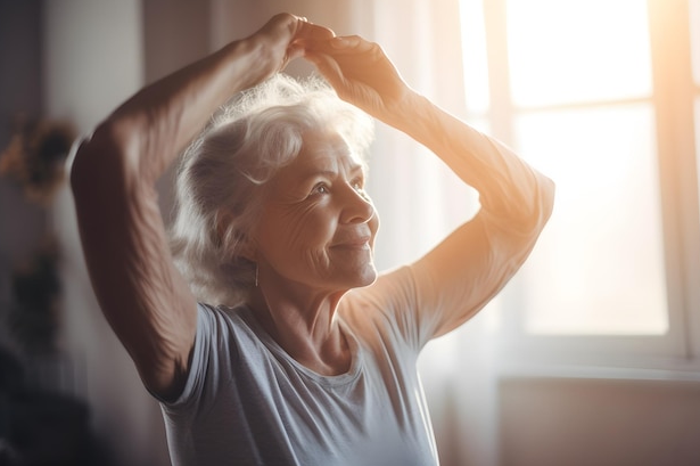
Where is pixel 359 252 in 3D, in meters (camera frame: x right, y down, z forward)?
(0.01, 0.03, 0.97)

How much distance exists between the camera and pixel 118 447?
2785mm

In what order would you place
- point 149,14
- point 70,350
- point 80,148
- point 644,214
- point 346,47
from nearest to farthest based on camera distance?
point 80,148
point 346,47
point 644,214
point 149,14
point 70,350

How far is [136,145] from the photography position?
0.73 m

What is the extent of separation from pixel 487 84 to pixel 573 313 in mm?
769

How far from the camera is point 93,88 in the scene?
292 cm

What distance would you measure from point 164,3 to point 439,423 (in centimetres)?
178

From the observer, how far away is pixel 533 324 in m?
2.21

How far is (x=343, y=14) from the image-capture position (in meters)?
2.18

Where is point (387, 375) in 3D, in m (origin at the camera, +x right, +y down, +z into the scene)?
(0.05, 0.21, 1.02)

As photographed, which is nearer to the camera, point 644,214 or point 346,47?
point 346,47

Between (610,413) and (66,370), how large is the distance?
2.23 meters

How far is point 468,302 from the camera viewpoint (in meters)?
1.16

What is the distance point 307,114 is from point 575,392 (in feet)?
4.67

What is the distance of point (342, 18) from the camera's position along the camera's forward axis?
2182mm

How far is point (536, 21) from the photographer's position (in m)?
2.16

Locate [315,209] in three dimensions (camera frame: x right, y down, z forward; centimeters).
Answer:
(-5, -3, 97)

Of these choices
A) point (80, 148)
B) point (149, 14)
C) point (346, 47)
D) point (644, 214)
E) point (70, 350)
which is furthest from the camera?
point (70, 350)

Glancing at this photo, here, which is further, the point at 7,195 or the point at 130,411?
the point at 7,195

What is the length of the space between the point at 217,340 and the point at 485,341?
1.35 m

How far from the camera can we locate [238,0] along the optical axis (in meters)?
2.35

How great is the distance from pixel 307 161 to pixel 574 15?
58.2 inches

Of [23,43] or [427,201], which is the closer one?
[427,201]
